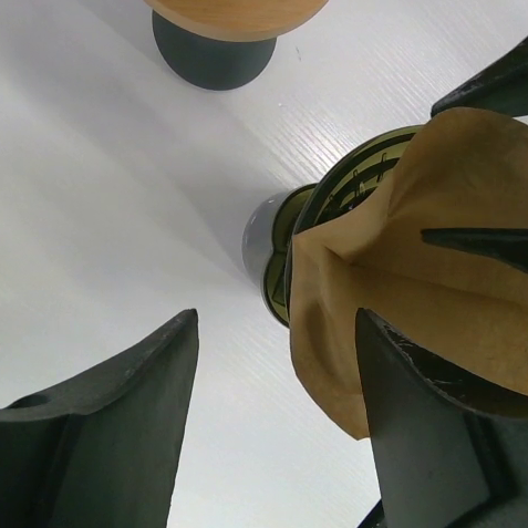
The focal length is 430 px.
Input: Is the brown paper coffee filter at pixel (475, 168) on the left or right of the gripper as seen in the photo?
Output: right
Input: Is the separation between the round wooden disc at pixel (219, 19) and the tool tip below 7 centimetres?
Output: No.
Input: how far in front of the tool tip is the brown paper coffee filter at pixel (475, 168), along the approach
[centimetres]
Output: 4.3
